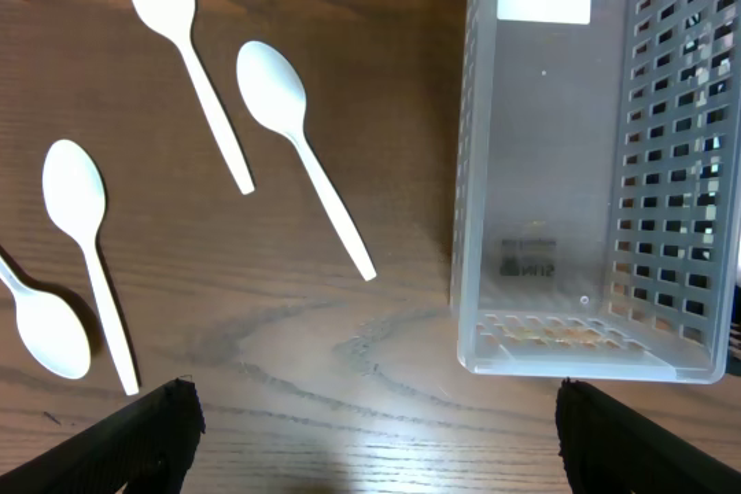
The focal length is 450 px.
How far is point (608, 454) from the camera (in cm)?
7.6
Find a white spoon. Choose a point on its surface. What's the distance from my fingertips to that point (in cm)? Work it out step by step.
Where the fingertips would meet: at (369, 405), depth ≈ 9.5 cm
White spoon: at (271, 88), depth ≈ 28.0 cm
Forward = object depth − fingertip depth = 28.0 − 9.5 = 18.5 cm
Right of the fingertips ≈ -6.4 cm
Down from the fingertips ≈ -13.4 cm
Distance = √(forward² + right² + down²) = √(18.5² + (-6.4)² + (-13.4)²) = 23.7 cm
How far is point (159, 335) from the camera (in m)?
0.290
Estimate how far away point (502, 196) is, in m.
0.291
